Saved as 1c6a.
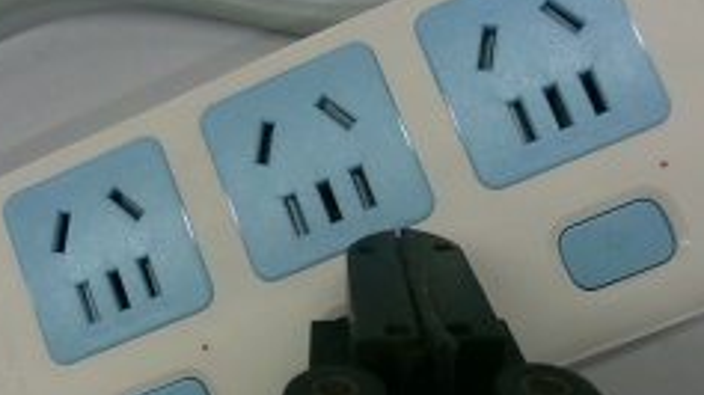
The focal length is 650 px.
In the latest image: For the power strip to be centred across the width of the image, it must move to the left.
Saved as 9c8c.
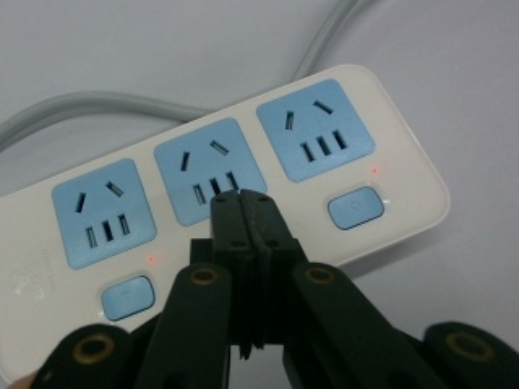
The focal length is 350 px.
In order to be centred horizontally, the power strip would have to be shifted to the right.
